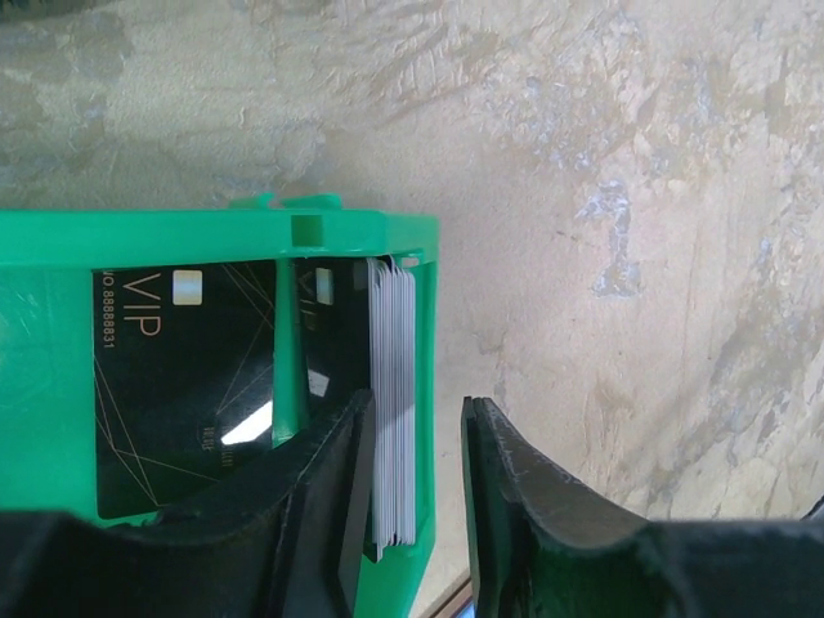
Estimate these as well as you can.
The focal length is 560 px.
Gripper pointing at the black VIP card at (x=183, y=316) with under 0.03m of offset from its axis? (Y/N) N
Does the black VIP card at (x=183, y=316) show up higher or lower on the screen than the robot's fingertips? higher
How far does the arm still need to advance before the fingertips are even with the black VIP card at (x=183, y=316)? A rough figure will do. 3cm
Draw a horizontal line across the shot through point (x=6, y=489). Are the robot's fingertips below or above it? above
